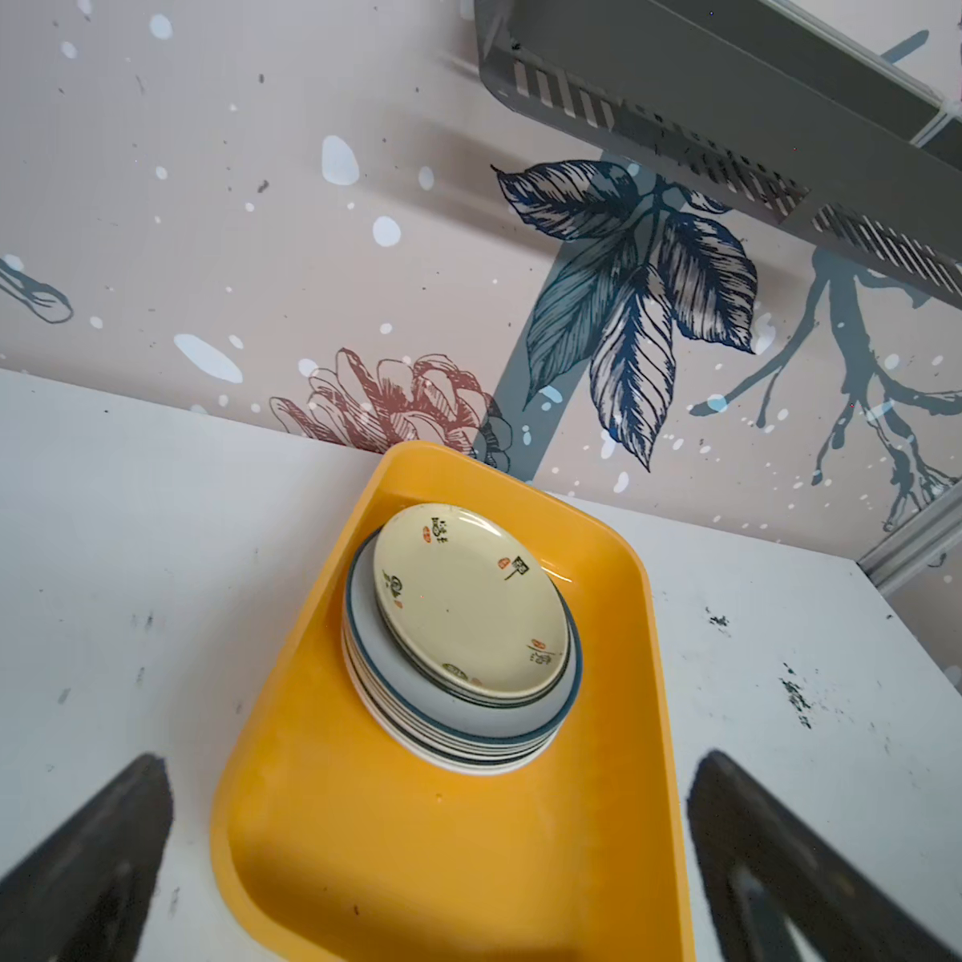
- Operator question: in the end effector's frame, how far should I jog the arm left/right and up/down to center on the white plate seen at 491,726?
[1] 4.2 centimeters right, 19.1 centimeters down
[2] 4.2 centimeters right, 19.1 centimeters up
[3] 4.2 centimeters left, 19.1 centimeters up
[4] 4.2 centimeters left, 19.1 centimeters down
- 1
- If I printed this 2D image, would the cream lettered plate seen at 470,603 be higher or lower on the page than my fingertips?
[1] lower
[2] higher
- 2
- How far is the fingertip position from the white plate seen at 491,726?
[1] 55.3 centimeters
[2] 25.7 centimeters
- 2
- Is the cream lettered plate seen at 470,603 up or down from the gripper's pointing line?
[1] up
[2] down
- 2
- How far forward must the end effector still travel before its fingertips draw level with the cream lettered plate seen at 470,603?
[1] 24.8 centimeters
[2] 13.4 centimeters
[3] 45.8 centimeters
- 1
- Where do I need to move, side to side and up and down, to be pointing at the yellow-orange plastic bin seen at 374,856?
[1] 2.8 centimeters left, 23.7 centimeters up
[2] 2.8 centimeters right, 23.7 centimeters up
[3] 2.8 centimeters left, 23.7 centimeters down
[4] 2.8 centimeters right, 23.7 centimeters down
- 3
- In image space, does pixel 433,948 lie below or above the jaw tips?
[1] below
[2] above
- 1
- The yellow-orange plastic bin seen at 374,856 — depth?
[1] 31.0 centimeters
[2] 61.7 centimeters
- 1
